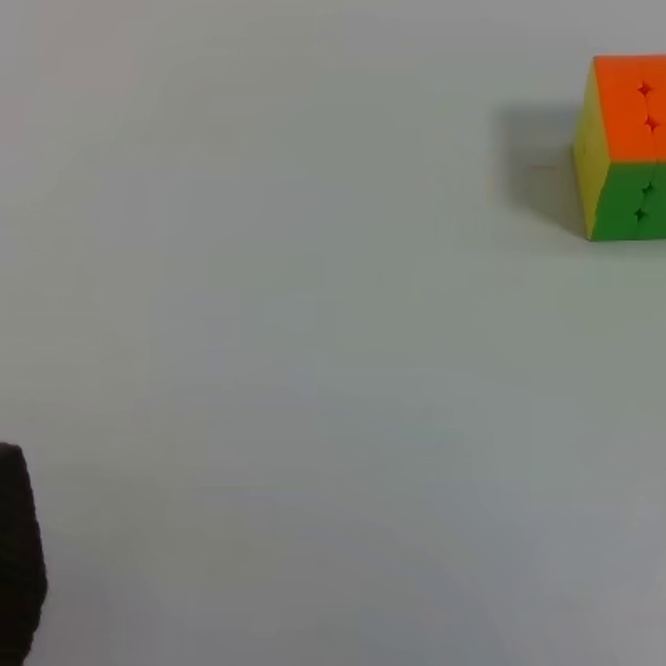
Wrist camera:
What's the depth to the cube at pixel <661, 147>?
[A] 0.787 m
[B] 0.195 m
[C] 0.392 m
[C]
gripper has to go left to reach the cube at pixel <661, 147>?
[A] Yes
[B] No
[B]
